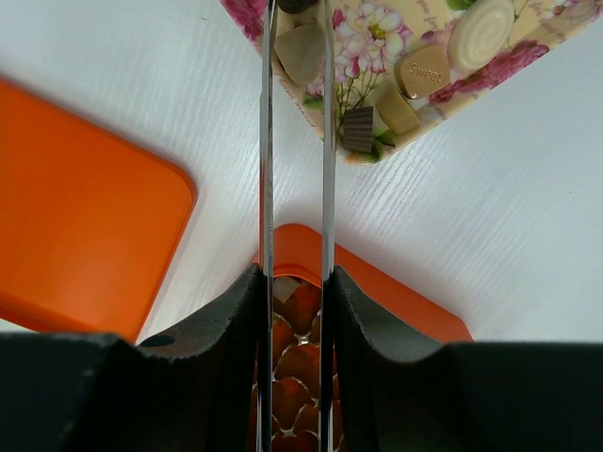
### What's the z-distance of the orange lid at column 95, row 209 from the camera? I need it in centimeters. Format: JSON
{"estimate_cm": 25.6}

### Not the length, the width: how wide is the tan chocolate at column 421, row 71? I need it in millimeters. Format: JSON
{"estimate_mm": 27}

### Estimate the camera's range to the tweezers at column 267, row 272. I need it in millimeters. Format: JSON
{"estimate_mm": 133}

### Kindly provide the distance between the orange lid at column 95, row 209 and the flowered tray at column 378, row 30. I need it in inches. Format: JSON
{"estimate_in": 8.5}

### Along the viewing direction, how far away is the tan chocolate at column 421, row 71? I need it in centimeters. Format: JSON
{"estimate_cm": 19.9}

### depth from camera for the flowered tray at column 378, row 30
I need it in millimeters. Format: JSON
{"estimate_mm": 199}

